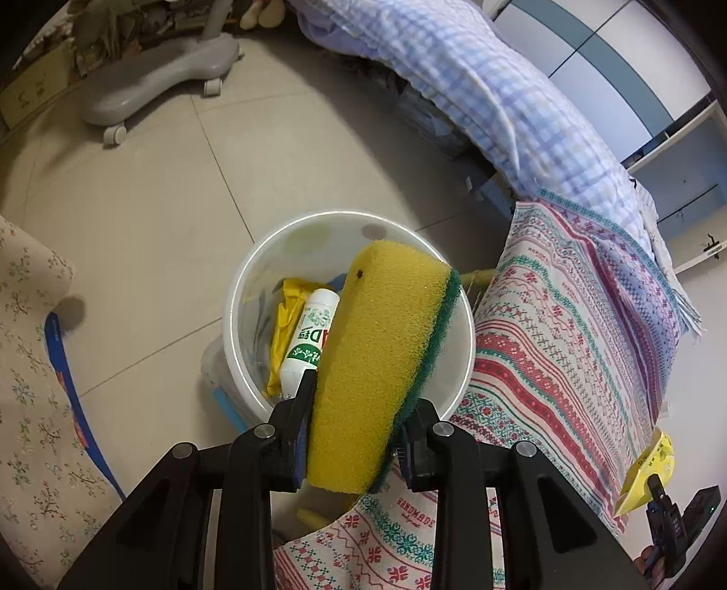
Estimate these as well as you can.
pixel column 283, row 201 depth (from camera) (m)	0.53
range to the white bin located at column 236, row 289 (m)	0.16
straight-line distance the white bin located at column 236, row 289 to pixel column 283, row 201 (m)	0.42
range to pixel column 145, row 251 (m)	0.40
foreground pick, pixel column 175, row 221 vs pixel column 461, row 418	pixel column 461, row 418
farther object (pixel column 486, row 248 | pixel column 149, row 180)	pixel column 486, row 248
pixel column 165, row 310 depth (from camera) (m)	0.39
